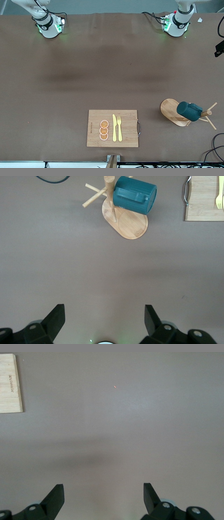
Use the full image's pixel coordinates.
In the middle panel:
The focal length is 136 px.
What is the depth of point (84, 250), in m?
0.616
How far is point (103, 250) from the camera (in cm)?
61.7
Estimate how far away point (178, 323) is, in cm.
68.5
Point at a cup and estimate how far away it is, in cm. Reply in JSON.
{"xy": [135, 195], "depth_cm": 33.4}
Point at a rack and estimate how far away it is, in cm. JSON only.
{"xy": [131, 225], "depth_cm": 58.6}
